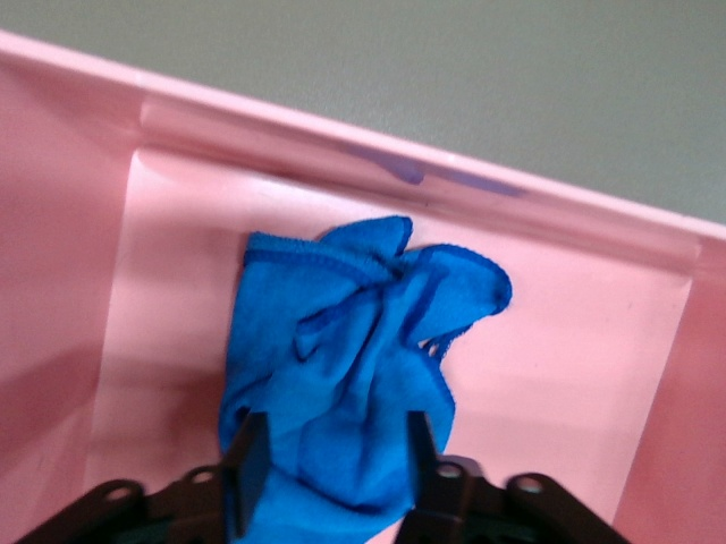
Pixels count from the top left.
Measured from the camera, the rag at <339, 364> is 18.5 centimetres away.
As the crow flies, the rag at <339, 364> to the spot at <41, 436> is 11.9 centimetres.
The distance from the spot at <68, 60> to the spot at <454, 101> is 16.0 centimetres.
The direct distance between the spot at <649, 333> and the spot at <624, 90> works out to 13.3 centimetres.
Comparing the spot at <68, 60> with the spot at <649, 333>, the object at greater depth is the spot at <649, 333>.
